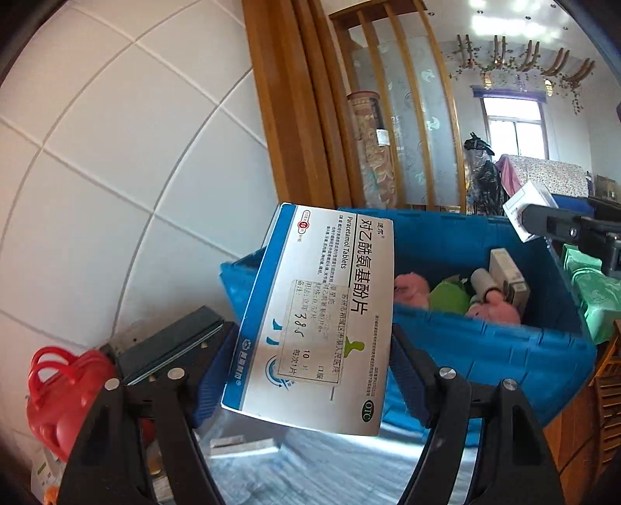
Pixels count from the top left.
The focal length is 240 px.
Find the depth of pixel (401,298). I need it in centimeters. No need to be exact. 48 centimeters
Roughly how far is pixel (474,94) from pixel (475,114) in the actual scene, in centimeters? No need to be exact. 36 centimeters
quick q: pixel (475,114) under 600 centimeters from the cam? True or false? True
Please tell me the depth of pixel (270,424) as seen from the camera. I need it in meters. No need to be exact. 0.41 meters
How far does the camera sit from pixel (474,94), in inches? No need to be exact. 95 inches
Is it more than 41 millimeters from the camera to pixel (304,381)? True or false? True
